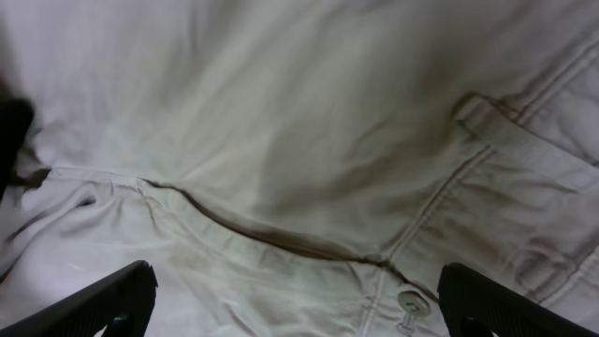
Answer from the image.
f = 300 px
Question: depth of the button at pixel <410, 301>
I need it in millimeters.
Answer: ~170mm

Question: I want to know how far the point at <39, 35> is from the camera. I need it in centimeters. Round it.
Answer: ~19cm

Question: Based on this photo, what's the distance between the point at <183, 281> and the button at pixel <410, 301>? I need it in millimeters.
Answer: ~158mm

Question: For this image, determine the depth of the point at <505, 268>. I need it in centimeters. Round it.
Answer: ~15cm

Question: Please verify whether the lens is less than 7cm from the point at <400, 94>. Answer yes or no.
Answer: no

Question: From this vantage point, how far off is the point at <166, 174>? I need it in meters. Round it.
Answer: ~0.20m

